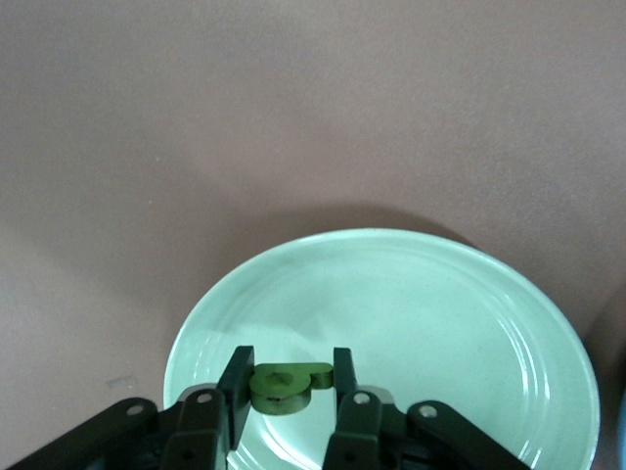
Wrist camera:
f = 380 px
Checking: how far is the small green letter @ (284, 385) from my camera right now?
14.4 cm
Is the camera more than 10 cm away from the spot at (563, 319)? True or false?
true
The pale green plate @ (440, 323) is how far from the small green letter @ (284, 385)?
7.9 cm
Give me the depth of the spot at (591, 386).
15.2 cm
camera to the pale green plate @ (440, 323) distance pls
17.6 cm
